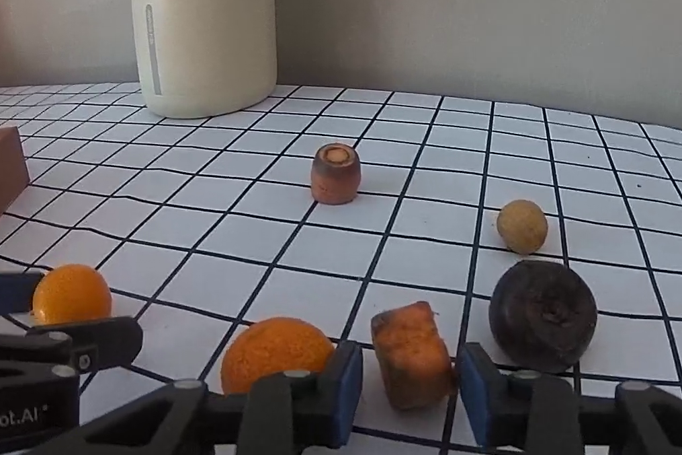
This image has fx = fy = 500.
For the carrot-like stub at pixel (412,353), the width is 2.2 cm.
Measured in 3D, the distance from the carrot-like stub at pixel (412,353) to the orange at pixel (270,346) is 4.4 cm.
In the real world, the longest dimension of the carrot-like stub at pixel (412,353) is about 3.3 cm.
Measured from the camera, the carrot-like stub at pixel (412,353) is 15.4 cm away.
